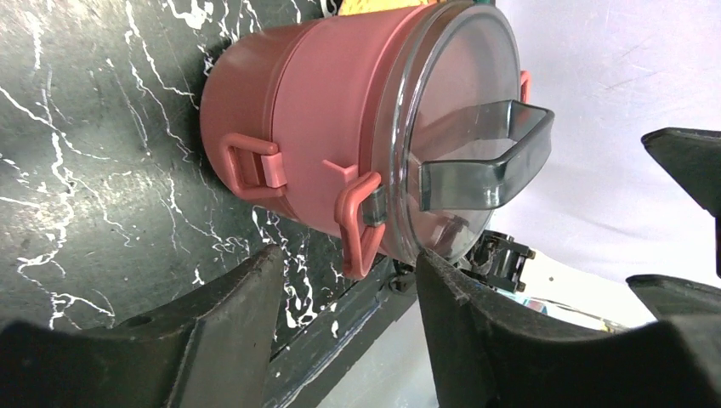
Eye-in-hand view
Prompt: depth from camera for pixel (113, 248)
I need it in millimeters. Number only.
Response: 244

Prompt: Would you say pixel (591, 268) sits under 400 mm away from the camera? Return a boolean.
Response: false

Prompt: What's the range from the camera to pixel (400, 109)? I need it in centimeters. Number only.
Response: 15.0

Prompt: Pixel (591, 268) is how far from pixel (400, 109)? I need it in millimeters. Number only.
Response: 768

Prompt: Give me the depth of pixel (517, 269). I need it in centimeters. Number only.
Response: 49.2

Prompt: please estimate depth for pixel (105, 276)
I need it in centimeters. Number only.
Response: 24.4

